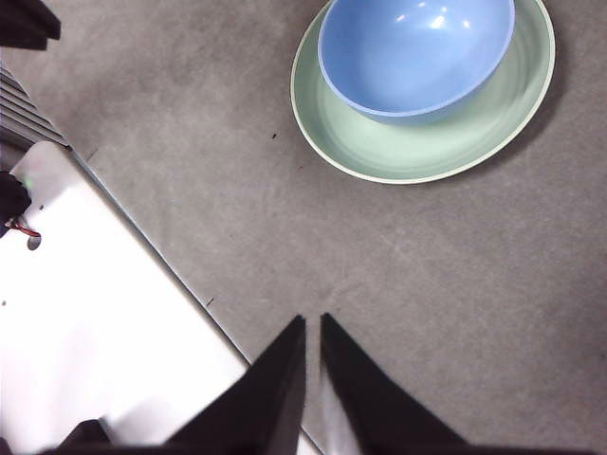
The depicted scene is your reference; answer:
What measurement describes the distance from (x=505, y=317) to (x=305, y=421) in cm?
16.1

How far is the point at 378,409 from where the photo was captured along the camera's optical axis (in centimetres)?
7.5

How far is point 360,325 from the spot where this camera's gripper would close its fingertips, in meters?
0.206

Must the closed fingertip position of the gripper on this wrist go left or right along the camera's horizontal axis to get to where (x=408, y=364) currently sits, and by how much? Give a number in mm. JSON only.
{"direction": "right", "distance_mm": 68}

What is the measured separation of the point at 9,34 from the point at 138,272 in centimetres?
22.0

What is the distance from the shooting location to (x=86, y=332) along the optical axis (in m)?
0.399

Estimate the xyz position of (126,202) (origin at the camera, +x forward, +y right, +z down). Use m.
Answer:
(0.425, -0.182, -0.024)

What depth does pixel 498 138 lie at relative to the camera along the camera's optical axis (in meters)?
0.307

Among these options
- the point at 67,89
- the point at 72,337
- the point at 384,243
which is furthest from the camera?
the point at 67,89

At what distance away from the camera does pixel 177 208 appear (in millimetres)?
403

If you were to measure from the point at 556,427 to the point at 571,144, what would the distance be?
189mm

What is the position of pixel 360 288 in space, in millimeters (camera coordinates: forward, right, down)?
(328, 38, 48)

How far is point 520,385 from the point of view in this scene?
278mm

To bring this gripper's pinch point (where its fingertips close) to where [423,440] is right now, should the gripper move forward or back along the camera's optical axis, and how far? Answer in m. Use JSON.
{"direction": "back", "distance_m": 0.056}

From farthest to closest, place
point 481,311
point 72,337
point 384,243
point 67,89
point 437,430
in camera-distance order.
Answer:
point 67,89
point 72,337
point 384,243
point 481,311
point 437,430

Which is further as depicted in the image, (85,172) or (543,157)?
(85,172)

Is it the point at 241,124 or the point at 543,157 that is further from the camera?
the point at 241,124

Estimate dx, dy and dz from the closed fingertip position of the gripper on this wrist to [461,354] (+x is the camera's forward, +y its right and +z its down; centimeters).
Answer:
(17.0, 10.2, 5.8)

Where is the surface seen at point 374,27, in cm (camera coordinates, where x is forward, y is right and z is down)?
(35.9, 5.3, -16.7)

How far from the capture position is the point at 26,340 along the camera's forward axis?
0.420m

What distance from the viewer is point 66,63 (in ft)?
1.668

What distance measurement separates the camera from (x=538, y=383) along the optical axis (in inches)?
10.82

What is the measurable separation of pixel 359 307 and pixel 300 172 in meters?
0.127

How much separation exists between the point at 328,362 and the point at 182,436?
40 millimetres

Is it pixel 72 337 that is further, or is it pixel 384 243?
pixel 72 337

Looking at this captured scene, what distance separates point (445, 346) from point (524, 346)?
4.9cm

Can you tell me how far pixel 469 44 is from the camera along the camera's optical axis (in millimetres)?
336
